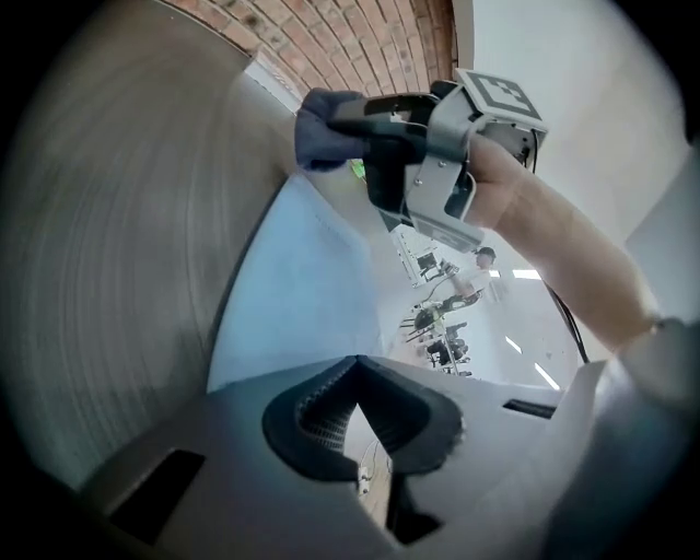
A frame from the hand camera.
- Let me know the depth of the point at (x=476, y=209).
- roughly 100 mm
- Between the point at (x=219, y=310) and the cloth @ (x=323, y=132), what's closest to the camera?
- the point at (x=219, y=310)
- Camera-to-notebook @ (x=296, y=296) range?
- roughly 102 mm
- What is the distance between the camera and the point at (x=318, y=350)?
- roughly 100 mm
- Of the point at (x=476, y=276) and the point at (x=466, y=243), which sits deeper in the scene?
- the point at (x=476, y=276)
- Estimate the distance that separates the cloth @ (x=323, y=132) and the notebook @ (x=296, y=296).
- roughly 143 mm
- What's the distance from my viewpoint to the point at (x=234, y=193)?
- roughly 93 mm
